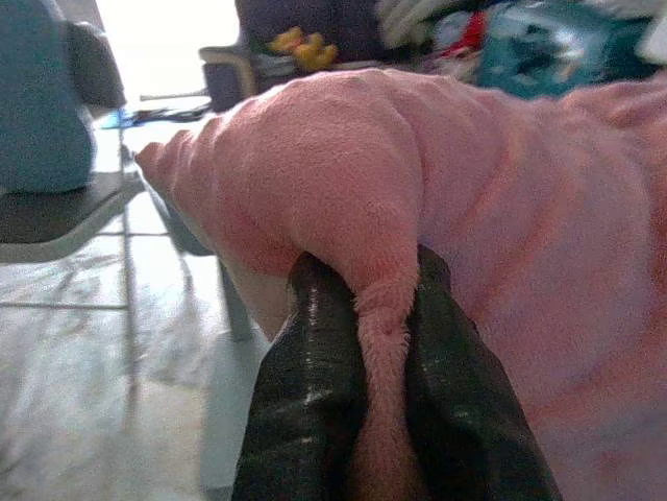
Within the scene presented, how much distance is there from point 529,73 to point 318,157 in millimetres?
1271

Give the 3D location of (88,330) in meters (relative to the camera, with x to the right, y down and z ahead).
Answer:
(-0.685, 0.218, 1.175)

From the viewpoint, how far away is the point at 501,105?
0.438ft

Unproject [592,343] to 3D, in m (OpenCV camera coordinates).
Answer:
(0.060, 0.021, 0.097)

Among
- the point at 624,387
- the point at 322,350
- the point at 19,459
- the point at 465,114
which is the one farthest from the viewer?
the point at 19,459

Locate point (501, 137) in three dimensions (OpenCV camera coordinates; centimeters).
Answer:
(4.7, -3.2, 12.0)

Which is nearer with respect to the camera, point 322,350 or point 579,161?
point 322,350

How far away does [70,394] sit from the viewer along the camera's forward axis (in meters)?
1.01

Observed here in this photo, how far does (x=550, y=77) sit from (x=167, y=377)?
1214 millimetres

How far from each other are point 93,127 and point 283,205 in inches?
43.74

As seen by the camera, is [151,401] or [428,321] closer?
[428,321]

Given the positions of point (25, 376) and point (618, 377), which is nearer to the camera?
point (618, 377)

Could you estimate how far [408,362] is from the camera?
0.201 feet

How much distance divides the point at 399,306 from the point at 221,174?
0.212 ft

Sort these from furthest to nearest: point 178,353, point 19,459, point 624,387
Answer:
point 178,353 → point 19,459 → point 624,387

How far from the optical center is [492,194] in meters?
0.11

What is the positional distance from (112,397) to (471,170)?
3.685ft

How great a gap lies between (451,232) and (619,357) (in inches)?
1.86

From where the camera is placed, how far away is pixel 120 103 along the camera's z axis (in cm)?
97.1

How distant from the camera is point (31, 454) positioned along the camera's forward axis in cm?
91.1

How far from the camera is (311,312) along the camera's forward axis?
0.07 meters

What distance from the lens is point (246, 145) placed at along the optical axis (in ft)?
0.33

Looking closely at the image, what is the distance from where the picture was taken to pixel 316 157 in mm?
83
